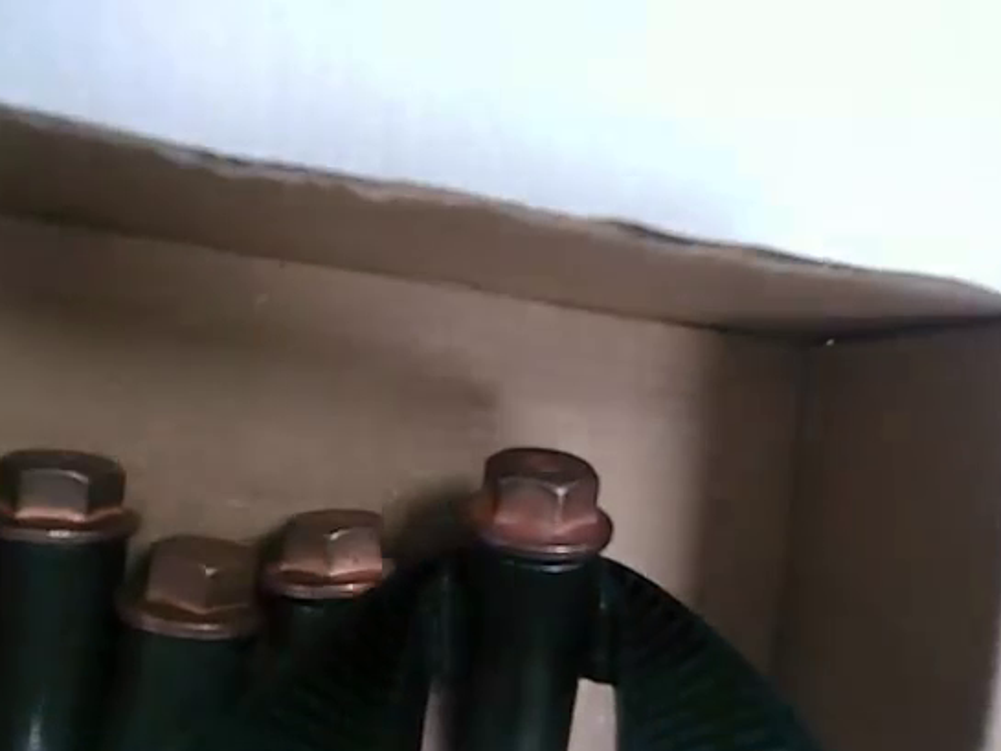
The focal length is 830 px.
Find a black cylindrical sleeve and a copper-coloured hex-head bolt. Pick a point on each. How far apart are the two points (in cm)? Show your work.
Black cylindrical sleeve: at (517, 645), depth ~ 11.4 cm
Copper-coloured hex-head bolt: at (537, 502), depth ~ 10.9 cm
Offset in the image plane ~ 2.0 cm
Depth offset = 11.4 - 10.9 = 0.5 cm
Straight-line distance = sqrt(offset in the image plane**2 + depth offset**2) = sqrt(2.0**2 + 0.5**2) = 2.1 cm
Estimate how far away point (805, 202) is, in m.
0.141
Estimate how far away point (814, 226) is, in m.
0.141
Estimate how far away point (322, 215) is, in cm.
9.4
